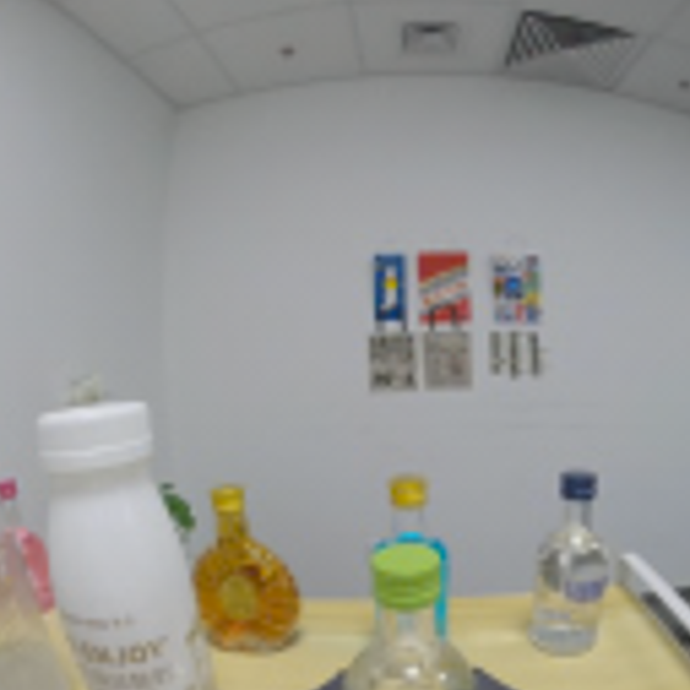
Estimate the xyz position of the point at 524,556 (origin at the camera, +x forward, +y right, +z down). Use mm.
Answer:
(1802, 775, 900)

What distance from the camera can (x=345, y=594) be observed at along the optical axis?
74.85 inches

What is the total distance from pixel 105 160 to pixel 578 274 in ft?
6.426

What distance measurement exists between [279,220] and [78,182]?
88.4 centimetres

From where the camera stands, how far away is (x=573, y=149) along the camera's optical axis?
6.064 feet

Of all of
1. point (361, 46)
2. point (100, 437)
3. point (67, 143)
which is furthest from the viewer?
point (361, 46)

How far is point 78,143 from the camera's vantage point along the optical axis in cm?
138.8

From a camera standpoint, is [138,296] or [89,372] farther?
[138,296]

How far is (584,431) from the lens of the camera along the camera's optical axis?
1794 mm

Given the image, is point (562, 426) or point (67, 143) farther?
point (562, 426)

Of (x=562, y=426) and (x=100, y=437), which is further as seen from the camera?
(x=562, y=426)

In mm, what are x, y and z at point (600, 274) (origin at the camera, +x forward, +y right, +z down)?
(1813, 1064, -350)

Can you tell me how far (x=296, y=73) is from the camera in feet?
6.339

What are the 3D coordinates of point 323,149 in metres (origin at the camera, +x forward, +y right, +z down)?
(1.992, -0.114, -0.882)

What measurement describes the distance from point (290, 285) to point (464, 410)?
2.897 feet

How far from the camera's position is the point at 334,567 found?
75.23 inches

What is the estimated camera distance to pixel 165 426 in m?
2.000

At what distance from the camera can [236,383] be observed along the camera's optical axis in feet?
6.536

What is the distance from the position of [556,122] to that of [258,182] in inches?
53.64

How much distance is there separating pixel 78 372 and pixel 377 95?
5.511 feet

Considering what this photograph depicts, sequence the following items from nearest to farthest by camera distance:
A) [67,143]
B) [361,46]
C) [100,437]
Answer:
[100,437] < [67,143] < [361,46]

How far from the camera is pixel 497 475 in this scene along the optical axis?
183.6 centimetres

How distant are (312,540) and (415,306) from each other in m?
1.086
